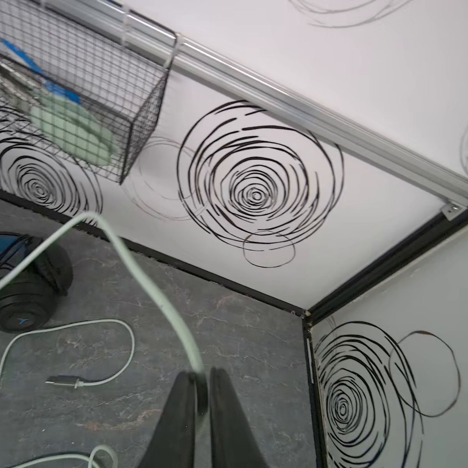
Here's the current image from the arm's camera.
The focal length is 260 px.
Query: lateral delta fingertips to the basket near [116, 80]
A) 12 centimetres right
B) 12 centimetres left
Result: B) 12 centimetres left
Query: how far ahead along the gripper direction is the basket
A) 84 centimetres
B) 40 centimetres
Result: B) 40 centimetres
Query: Does aligning the hand with the black headphones involve moving right?
A) Yes
B) No
Result: B) No
Query: If the gripper moves 38 centimetres in the direction it points, is it still short of the black headphones, or not?
A) Yes
B) No
Result: B) No
